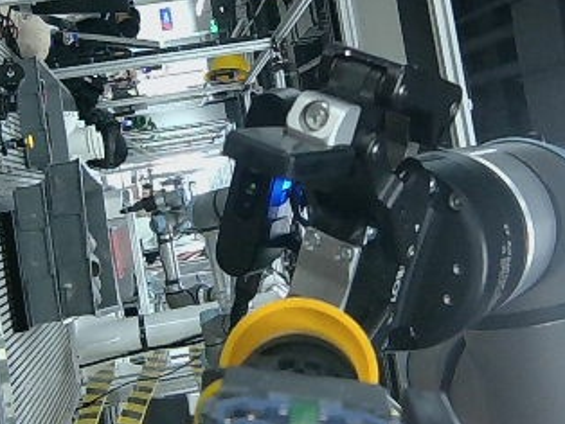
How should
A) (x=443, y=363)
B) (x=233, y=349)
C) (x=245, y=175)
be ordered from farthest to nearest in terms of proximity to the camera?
(x=443, y=363) > (x=245, y=175) > (x=233, y=349)

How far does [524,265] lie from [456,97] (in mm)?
83

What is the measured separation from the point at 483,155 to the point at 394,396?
0.150 m

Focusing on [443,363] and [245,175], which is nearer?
[245,175]

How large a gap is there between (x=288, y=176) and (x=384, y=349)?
0.068 m

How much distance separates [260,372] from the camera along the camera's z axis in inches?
6.10

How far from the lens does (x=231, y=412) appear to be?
14.6 centimetres

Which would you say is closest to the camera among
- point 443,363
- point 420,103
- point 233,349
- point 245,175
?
point 233,349

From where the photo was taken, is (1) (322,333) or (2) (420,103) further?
(2) (420,103)

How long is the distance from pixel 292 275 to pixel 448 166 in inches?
2.89

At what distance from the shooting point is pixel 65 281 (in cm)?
195.4

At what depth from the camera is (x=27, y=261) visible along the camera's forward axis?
6.360 ft

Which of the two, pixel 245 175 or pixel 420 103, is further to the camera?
pixel 245 175

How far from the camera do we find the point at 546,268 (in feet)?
1.349

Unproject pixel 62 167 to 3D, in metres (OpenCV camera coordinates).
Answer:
(-0.525, -0.104, 1.981)

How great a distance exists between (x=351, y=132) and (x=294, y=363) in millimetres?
103

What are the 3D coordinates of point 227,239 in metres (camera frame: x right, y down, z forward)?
(-0.023, 0.012, 0.353)

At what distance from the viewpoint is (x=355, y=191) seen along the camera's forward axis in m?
0.281

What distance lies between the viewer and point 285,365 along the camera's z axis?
19.0 centimetres

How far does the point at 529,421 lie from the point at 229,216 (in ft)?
0.684

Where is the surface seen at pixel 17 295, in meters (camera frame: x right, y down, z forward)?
(-0.590, 0.186, 1.866)

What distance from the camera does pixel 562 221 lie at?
40.9 cm

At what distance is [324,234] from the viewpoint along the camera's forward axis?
290 mm
